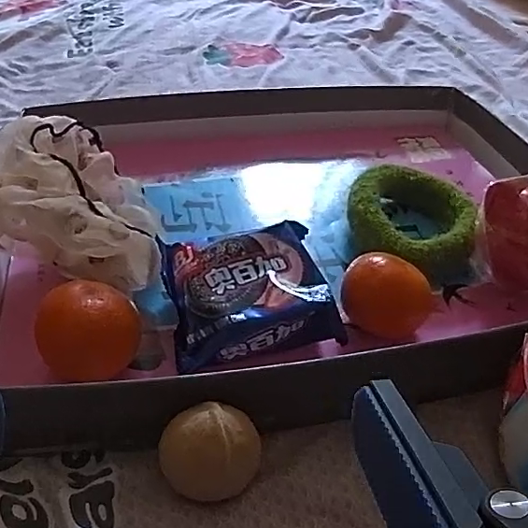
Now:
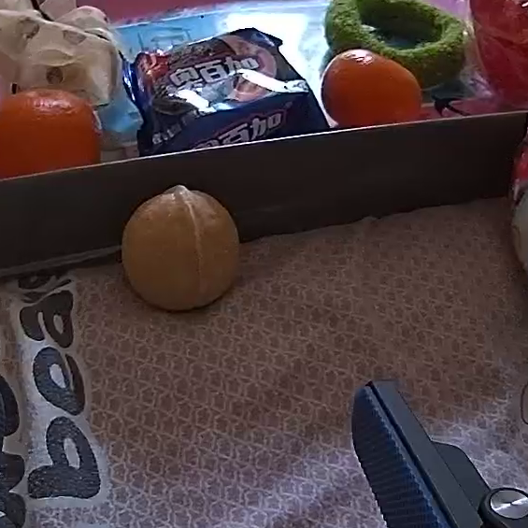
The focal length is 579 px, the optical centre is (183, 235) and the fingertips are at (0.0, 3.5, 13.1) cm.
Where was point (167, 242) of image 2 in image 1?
[202, 456]
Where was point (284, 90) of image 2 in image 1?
[308, 298]
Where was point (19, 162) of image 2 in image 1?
[68, 366]
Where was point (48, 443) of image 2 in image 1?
out of view
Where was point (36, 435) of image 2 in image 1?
out of view
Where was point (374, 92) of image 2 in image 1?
[388, 301]
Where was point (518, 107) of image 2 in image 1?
[518, 308]
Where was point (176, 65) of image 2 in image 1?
[211, 264]
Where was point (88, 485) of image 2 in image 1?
out of view
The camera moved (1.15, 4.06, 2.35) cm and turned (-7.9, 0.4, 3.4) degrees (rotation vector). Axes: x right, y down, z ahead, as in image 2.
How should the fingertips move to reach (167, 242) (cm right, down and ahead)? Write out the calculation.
Same point in image 1: (202, 456)
Lens distortion: too large to triangulate
Depth by eye ≈ 15.0 cm
Right of the camera = (x − centre x) × depth / focal length = (167 − 183) × 15.0 / 579 = -0.4 cm
Down from the camera = (y − centre y) × depth / focal length = (242 − 235) × 15.0 / 579 = 0.2 cm
From the fingertips = (right, down, depth) − fingertips = (-0.4, 0.2, 15.0) − (0.0, 3.5, 13.1) = (-0.4, -3.3, 1.9) cm
Between the fingers? no
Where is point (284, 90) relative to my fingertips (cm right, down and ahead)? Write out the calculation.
Same point in image 1: (308, 298)
Lens distortion: small
Without the rotation = (308, 298) rotated by (7.9, -0.4, -3.4) degrees = (304, 211)
Parallax in y = 211 − 90 = 121 px
Pixels from centre = 211 − 235 = -24 px
Depth = (focal length × move down − pixels from centre × move ahead) / parallax = (579 × 4.06 − (-24) × 2.35) / 121 = (2350.74 − (-56.4)) / 121 = 2407.14 / 121 = 19.9 cm
Right of the camera ≈ 3.6 cm
Down from the camera ≈ -5.2 cm
From the fingertips = (right, down, depth) − fingertips = (3.6, -5.2, 19.9) − (0.0, 3.5, 13.1) = (3.6, -8.7, 6.8) cm
Between the fingers? no
